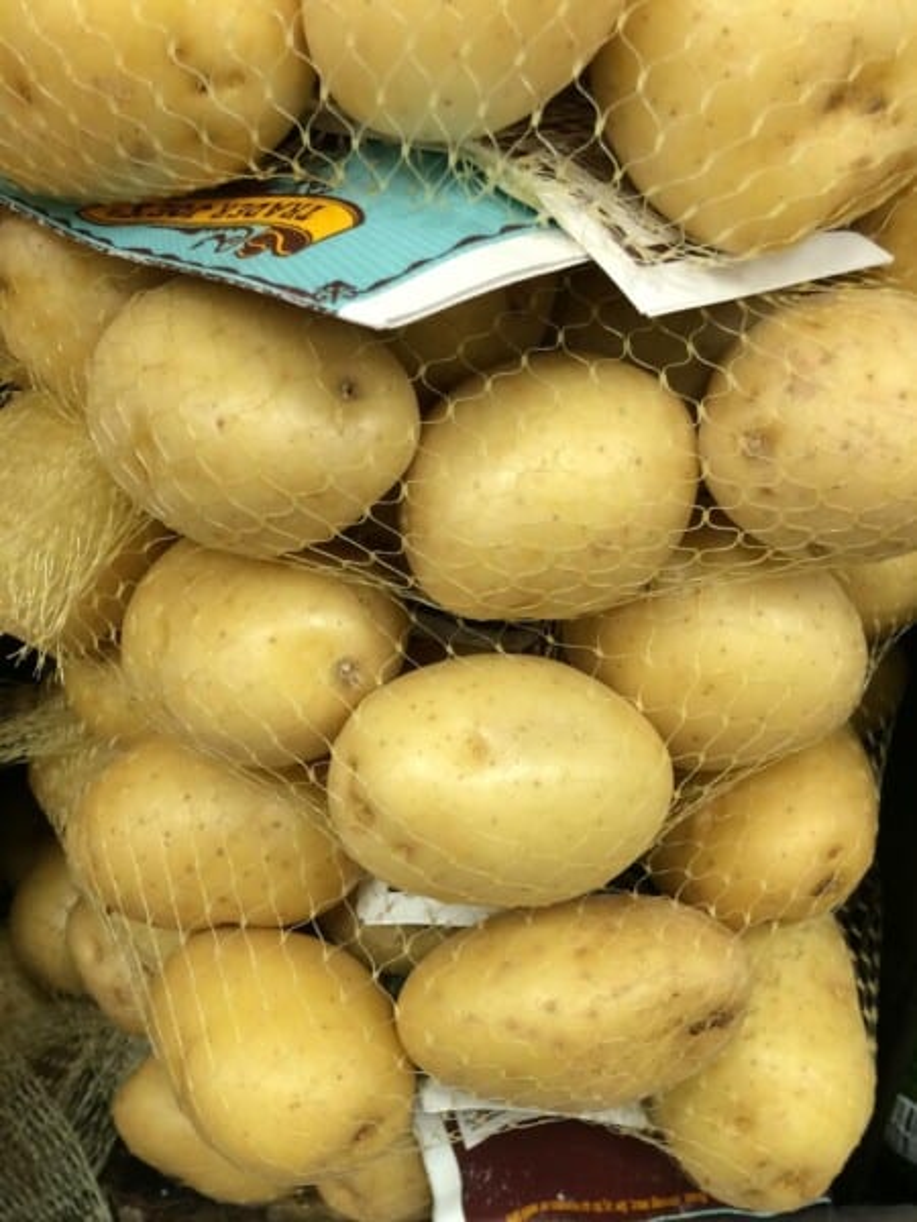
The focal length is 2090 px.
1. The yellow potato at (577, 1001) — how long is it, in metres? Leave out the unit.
0.073
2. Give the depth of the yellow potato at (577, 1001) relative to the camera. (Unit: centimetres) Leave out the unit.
42.7
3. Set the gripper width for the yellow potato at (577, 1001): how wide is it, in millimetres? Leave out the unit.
42
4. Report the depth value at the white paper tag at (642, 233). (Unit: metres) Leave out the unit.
0.406
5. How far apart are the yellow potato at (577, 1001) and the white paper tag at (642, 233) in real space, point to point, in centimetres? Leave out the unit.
15.5
